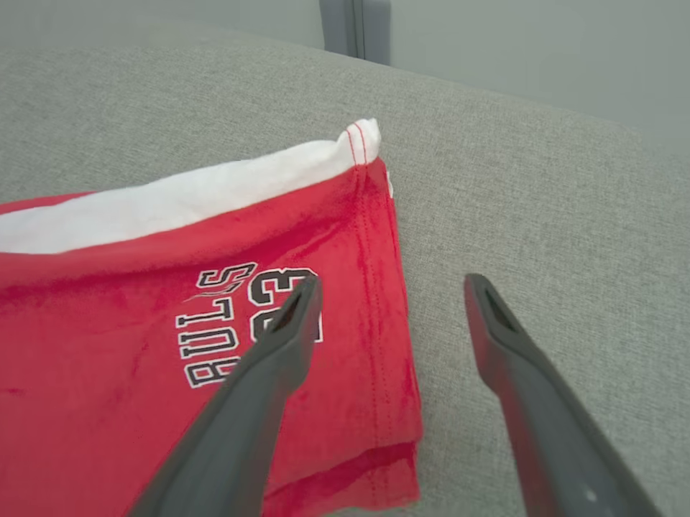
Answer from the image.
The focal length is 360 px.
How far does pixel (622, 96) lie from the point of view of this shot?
46.8 centimeters
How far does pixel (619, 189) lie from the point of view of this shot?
19.7 centimeters
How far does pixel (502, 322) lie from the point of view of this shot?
8.8 centimeters
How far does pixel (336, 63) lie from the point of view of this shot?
25.7 centimeters
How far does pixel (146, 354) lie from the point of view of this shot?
15.9 centimeters
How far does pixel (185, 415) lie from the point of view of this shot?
14.6 centimeters
